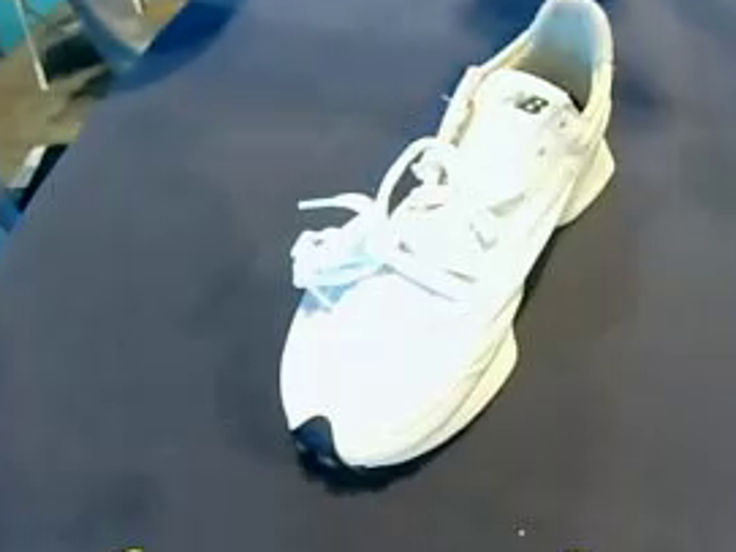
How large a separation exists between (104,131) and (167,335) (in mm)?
218

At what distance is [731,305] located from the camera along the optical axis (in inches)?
12.31

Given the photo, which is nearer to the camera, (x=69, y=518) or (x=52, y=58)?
(x=69, y=518)

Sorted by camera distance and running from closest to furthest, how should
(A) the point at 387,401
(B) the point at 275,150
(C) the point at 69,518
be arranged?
(A) the point at 387,401
(C) the point at 69,518
(B) the point at 275,150

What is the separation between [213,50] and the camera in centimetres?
48.4

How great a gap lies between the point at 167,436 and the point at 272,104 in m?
0.27

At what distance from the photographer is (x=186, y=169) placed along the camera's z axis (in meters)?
0.40

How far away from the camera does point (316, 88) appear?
43.9 centimetres

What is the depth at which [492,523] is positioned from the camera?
0.841 feet

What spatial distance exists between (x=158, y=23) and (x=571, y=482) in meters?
2.15

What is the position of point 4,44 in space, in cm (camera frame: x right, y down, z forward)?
(-157.3, -108.2, 200.9)

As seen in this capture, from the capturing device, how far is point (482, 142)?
11.08 inches

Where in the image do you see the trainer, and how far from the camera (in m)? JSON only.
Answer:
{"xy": [441, 270], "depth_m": 0.249}

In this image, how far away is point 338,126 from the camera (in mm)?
411

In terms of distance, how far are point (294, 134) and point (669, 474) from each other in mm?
333

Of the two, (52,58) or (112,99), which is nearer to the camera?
(112,99)

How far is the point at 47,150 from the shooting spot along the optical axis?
3.465ft

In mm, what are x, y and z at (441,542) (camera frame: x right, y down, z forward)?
(36, 128, 253)
